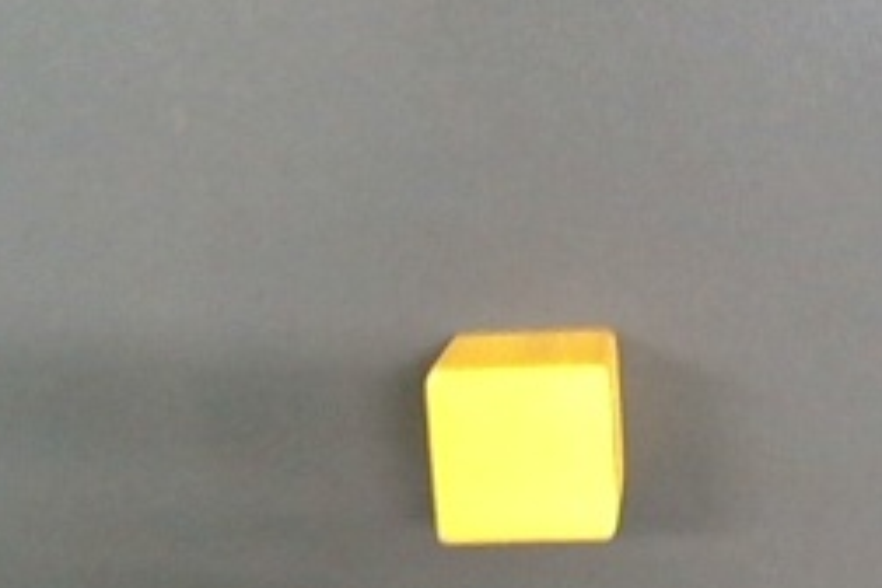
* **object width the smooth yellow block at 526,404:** 2.0 inches
